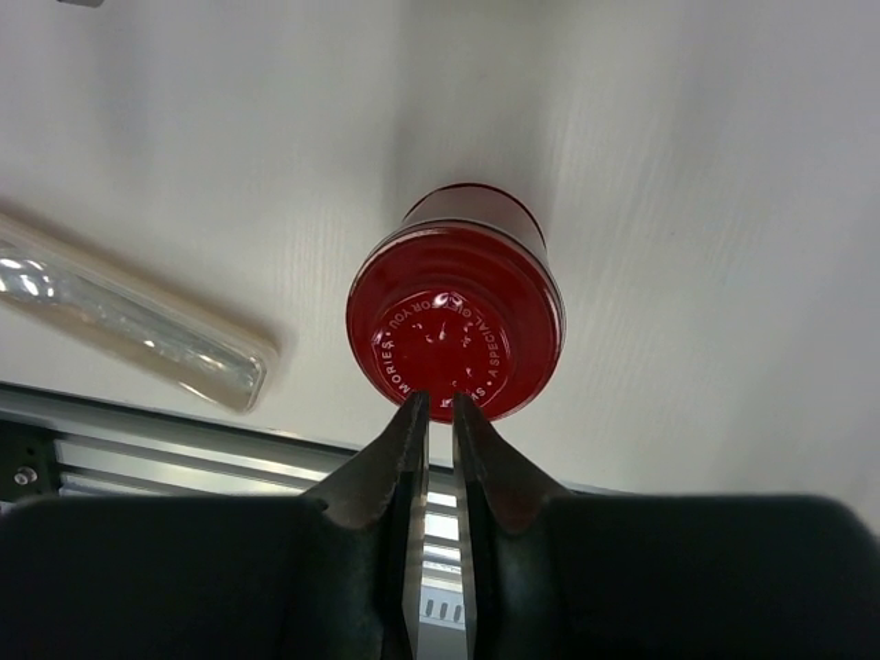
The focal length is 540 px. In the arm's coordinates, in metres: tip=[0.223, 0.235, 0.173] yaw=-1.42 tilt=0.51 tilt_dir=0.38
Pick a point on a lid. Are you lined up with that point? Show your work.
Lid: at (457, 310)
Spot straight below the gripper: (457, 343)
Error right in the picture ≈ 0.000 m
Error up in the picture ≈ 0.012 m
Picture right, in the arm's axes = (cos(yaw), sin(yaw)) = (cos(-1.42), sin(-1.42)) = (0.150, -0.989)
Picture up, in the arm's axes = (-sin(yaw), cos(yaw)) = (0.989, 0.150)
Move = error right × picture right + error up × picture up = 0.000 × (0.150, -0.989) + 0.012 × (0.989, 0.150) = (0.012, 0.002) m
Target = tip + move = (0.223, 0.235) + (0.012, 0.002) = (0.235, 0.237) m
Distance to move = √(0.012² + 0.002²) = 0.012 m
Lined up (within 0.02 m)? 0.012 < 0.02, so yes
